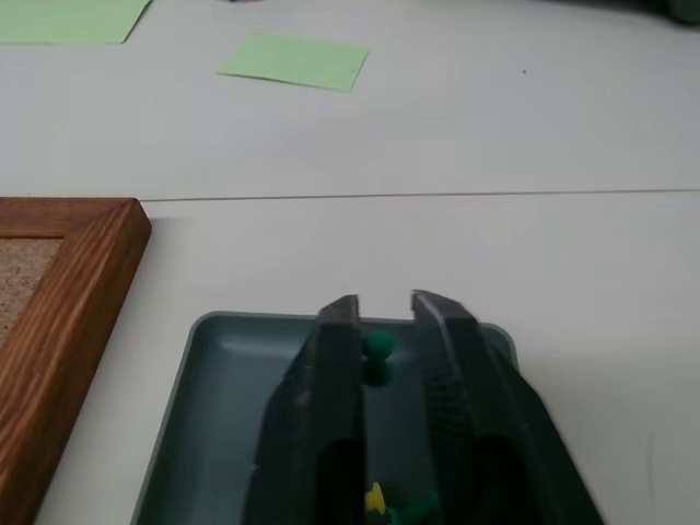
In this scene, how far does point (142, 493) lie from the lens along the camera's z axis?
0.100 meters

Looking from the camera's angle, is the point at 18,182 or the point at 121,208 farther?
the point at 18,182

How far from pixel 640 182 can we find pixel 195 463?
20.9 cm

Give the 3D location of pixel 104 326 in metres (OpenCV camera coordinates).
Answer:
(-0.075, 0.020, 0.135)

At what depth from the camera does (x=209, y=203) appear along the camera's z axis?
0.176 meters

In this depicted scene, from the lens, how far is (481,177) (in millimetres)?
192

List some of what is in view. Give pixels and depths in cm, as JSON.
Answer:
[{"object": "tray", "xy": [207, 393], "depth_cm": 12.0}, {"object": "green pushpin", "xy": [377, 347], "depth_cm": 8.8}]

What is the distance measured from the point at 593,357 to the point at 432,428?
8.8cm

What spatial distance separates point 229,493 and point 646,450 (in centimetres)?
11.3

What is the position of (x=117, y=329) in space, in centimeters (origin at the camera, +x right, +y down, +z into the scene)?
(-7.3, 2.2, 13.9)

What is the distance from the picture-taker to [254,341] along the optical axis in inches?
5.00

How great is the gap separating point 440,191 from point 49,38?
0.866 ft

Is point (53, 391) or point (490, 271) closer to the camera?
point (53, 391)

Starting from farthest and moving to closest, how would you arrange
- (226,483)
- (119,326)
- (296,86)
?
(296,86), (119,326), (226,483)

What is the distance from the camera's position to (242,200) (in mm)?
178

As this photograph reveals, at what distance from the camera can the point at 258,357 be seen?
0.125m

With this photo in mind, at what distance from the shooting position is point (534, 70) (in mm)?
251

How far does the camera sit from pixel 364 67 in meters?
0.251
